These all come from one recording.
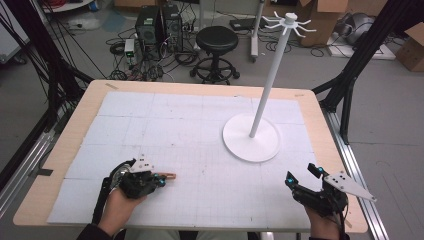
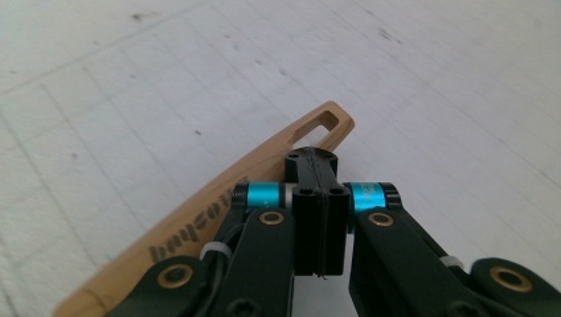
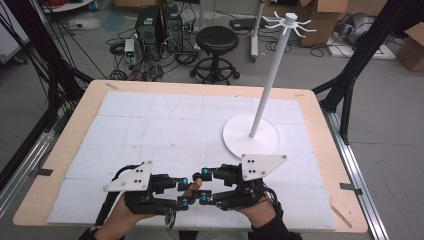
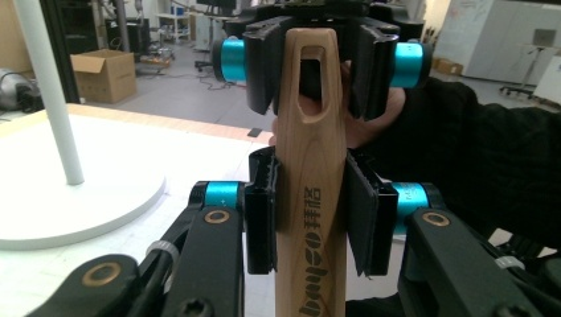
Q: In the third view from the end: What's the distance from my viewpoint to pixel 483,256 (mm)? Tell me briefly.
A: The z-distance from the camera to pixel 483,256 is 122 mm.
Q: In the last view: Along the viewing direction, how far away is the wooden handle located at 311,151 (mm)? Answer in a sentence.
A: The distance between the lens and the wooden handle located at 311,151 is 84 mm.
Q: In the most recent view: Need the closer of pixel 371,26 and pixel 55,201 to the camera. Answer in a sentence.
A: Of the two, pixel 371,26 and pixel 55,201, the one nearest the camera is pixel 371,26.
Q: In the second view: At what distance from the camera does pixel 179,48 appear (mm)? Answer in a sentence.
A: From where the picture was taken, pixel 179,48 is about 155 mm away.
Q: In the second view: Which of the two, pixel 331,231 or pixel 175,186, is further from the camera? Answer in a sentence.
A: Of pixel 331,231 and pixel 175,186, the more distant from the viewpoint is pixel 175,186.
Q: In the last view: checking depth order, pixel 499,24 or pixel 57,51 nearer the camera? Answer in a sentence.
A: When pixel 499,24 and pixel 57,51 are compared by distance to the camera, the closer is pixel 57,51.
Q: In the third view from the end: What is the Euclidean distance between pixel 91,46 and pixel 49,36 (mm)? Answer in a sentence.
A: The actual distance between pixel 91,46 and pixel 49,36 is close to 23 mm.
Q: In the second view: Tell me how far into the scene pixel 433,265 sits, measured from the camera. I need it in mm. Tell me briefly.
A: Pixel 433,265 appears at a camera distance of 55 mm.
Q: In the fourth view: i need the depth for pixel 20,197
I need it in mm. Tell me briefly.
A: Measured from the camera, pixel 20,197 is 320 mm away.
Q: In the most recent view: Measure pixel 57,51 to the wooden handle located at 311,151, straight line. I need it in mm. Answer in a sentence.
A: Measured point to point, pixel 57,51 and the wooden handle located at 311,151 are 1548 mm apart.
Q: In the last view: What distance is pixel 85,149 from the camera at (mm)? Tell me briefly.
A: Pixel 85,149 lies at roughly 428 mm from the camera.
